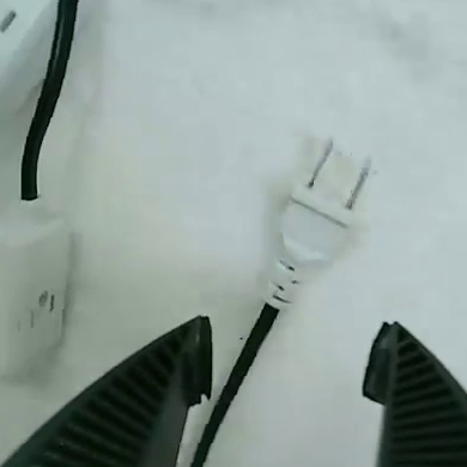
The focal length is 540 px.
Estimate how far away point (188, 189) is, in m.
0.17
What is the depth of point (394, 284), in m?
0.17
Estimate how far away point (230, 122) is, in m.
0.17
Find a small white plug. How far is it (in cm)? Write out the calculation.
Location: (317, 217)
Endpoints: (279, 307), (346, 156)
Span in pixels = √((346 − 279)² + (307 − 156)²) = 165 px
Physical span ≈ 5.3 cm
Distance from the camera = focal length × physical span / span in pixels = 540 × 5.3 / 165 = 17.3 cm
